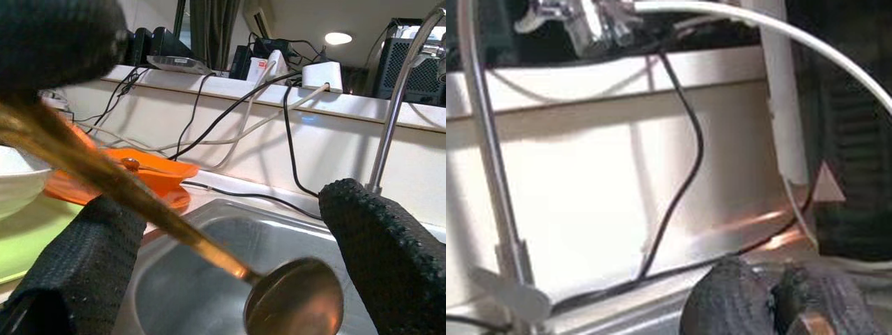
Operator: Is the surface at (537,86) further away from the camera than the surface at (652,141)? Return a boolean.
Robot: False
Operator: Is the surface at (770,332) further away from the camera than the surface at (549,137)? Return a boolean.
Robot: False
Operator: Is the surface at (711,317) further away from the camera than the surface at (532,170)? Return a boolean.
Robot: False
Operator: From where this photo was taken, how far away is the surface at (481,219)? Answer in m.
Robot: 0.643
